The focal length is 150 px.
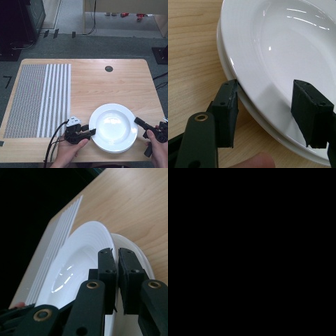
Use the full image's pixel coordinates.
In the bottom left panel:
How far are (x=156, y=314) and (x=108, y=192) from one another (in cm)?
37.4

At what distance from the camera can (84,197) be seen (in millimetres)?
534

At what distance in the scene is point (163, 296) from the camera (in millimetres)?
59

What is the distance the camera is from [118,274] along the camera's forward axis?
90 millimetres

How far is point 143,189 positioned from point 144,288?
9.80 inches

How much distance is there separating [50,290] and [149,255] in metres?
0.163

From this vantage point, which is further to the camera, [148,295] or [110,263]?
[110,263]

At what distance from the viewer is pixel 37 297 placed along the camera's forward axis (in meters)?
0.429

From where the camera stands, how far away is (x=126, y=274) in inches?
3.00

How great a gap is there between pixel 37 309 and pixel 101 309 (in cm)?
2.5

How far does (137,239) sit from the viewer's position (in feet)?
0.707

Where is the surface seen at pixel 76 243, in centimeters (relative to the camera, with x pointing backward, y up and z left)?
(-21.6, 1.2, 1.0)

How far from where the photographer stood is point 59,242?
0.511 m

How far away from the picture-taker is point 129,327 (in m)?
0.092

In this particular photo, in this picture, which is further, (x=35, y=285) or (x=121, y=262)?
(x=35, y=285)

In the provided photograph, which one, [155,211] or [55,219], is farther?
[55,219]

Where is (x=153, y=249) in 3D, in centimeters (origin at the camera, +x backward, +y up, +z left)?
(-18.4, 0.3, -8.8)

